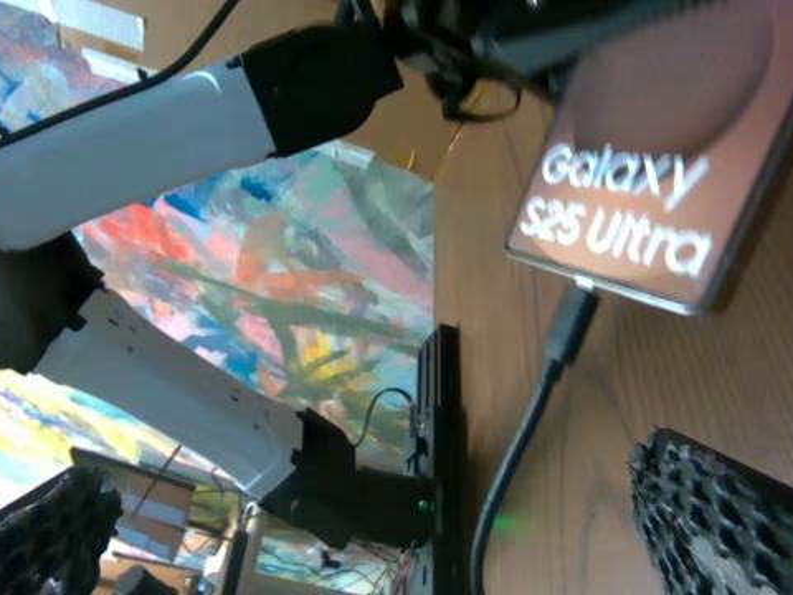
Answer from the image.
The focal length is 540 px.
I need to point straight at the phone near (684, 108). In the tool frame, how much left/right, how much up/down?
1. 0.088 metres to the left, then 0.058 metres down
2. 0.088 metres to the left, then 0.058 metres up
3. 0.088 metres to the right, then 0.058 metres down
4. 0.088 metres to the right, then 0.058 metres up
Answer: 4
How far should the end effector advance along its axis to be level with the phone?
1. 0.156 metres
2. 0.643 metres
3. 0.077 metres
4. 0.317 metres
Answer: 3
